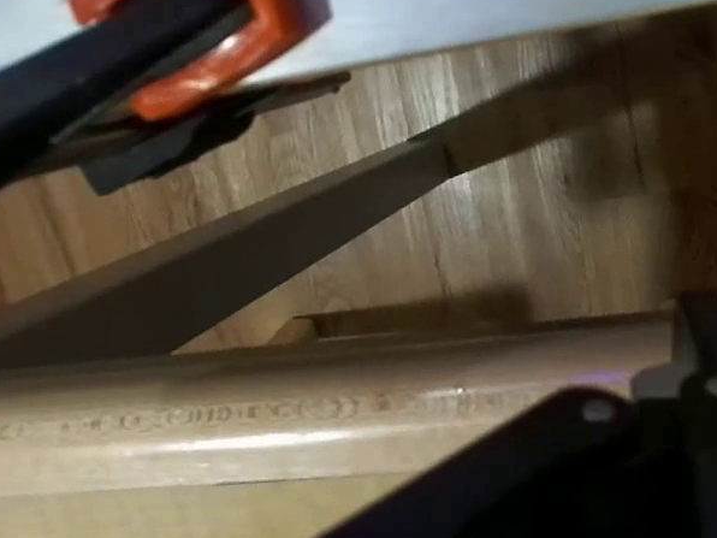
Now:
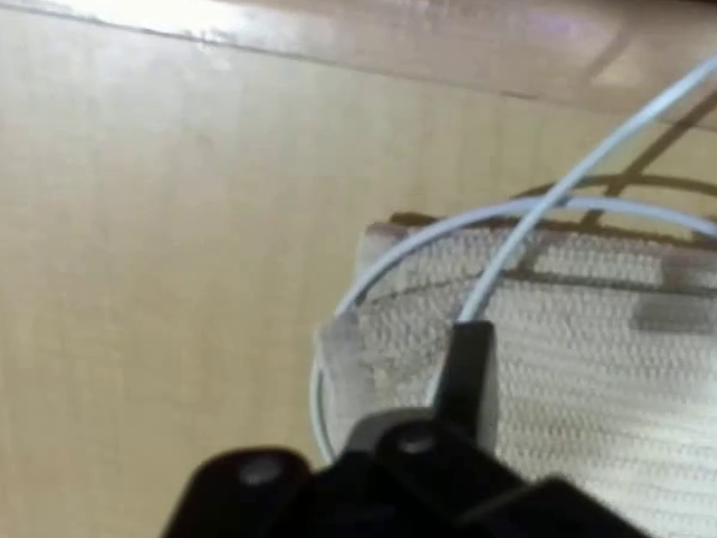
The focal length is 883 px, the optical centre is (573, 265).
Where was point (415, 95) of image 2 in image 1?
hidden
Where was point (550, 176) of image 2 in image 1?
hidden
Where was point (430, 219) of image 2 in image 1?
out of view
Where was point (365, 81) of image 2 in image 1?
hidden
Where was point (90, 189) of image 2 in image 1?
out of view
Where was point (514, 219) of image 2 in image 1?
out of view
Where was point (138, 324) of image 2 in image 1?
out of view
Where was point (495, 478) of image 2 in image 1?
on the gripper
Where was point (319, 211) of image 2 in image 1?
out of view
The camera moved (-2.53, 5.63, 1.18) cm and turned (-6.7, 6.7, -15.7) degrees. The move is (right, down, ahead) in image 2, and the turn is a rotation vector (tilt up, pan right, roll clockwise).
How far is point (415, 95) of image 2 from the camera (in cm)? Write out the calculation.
In image 1: hidden, so can't triangulate
Estimated depth ≈ 20.9 cm
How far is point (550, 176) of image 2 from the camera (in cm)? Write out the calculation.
In image 1: hidden, so can't triangulate
Estimated depth ≈ 21.1 cm
